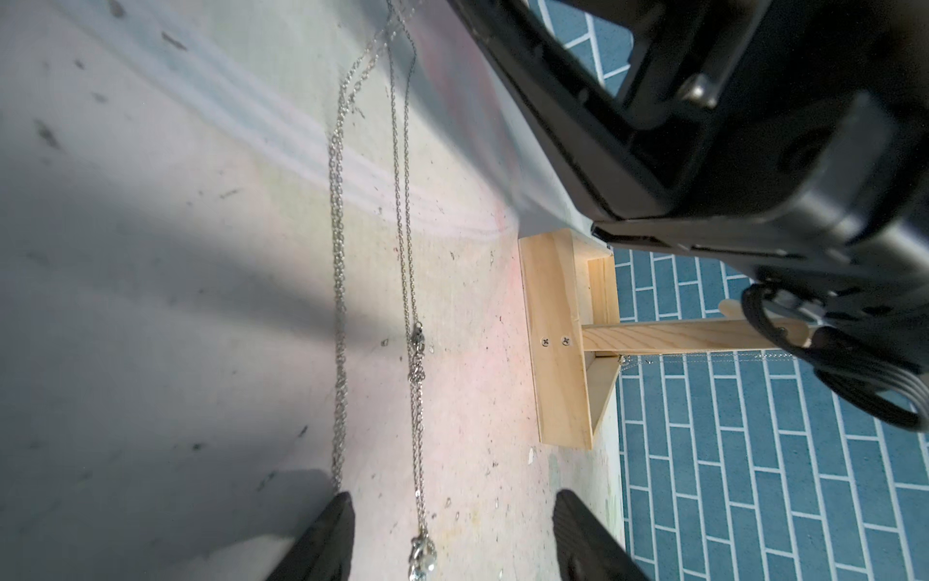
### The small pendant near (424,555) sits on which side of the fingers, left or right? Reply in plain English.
From what I can see, left.

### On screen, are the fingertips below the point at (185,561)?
No.

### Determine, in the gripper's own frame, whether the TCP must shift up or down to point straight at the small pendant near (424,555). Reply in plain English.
Move down.

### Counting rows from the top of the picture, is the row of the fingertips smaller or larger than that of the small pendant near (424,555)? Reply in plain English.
The row number is smaller for the fingertips.

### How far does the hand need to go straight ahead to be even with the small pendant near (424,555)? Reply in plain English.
Close to 11 mm.

